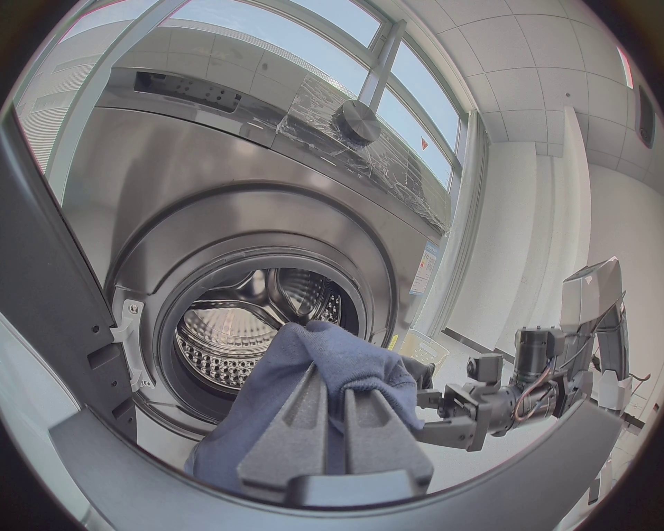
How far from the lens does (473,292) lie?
1.80 metres

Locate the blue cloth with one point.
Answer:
[332, 359]

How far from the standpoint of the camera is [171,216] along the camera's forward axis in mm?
128

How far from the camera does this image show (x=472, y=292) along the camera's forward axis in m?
1.82

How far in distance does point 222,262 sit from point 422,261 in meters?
0.33

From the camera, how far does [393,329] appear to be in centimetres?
34.2

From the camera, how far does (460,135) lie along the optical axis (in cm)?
153.9

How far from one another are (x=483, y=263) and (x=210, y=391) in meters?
2.55

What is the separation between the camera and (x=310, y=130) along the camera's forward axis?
15.8 centimetres

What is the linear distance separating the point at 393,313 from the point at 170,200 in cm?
36.8

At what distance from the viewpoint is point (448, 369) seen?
3.883 ft

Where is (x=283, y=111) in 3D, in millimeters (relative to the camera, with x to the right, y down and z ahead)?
(-47, -148, 138)

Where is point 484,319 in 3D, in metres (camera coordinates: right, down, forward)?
(1.793, 0.641, 1.653)

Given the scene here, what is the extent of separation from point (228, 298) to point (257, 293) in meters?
0.08

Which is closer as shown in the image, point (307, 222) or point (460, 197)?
point (307, 222)

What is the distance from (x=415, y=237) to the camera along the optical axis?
0.977ft

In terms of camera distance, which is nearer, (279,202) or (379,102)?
(279,202)

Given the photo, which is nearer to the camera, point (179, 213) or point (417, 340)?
point (179, 213)
